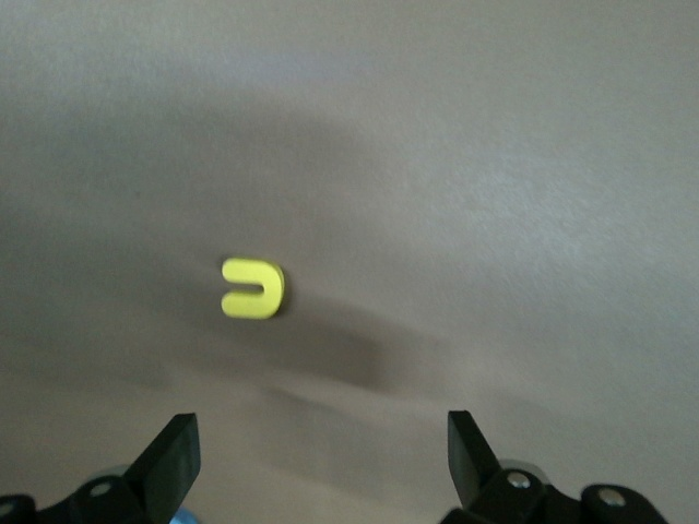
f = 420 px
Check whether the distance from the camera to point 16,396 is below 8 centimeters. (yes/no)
No.
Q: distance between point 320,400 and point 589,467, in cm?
13.0 centimeters.
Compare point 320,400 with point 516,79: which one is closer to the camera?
Point 516,79.
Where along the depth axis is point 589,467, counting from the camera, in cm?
19.7 centimeters.
